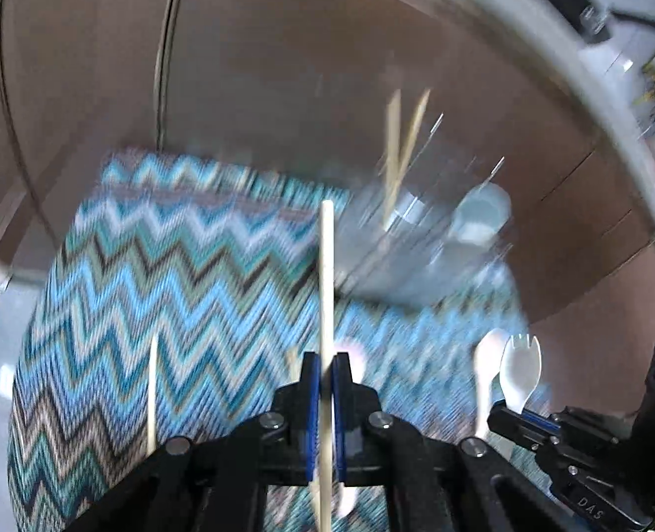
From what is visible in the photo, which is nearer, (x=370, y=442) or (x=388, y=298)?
(x=370, y=442)

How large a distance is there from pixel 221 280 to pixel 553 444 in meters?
0.292

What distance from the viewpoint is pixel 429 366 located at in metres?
0.298

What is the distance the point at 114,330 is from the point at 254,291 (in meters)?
0.133

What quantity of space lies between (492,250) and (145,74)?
1.273 feet

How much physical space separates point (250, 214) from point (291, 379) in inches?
7.04

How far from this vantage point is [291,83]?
27.2cm

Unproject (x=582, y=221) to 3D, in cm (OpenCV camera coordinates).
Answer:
(53.1, -10.1, 46.5)

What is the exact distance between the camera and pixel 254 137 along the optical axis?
1.071 ft

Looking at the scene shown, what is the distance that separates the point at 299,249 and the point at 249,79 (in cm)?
18.9

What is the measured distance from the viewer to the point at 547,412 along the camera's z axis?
12.47 inches

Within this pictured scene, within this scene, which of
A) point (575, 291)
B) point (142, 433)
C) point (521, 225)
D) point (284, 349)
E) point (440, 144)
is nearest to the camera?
point (142, 433)

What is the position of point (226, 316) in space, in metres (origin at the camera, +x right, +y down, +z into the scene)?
(-0.087, 0.043, 0.249)

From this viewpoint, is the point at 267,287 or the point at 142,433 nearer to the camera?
the point at 142,433

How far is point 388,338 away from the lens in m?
0.298

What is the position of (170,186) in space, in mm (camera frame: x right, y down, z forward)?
(-174, -90, 299)

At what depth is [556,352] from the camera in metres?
0.832

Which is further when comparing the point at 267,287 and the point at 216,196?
the point at 216,196

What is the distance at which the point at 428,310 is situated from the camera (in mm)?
339

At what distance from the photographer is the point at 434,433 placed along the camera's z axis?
10.08 inches

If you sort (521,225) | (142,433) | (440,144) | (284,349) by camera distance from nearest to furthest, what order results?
(142,433) < (284,349) < (440,144) < (521,225)

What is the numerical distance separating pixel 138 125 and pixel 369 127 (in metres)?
0.275

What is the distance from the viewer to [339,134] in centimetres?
33.0
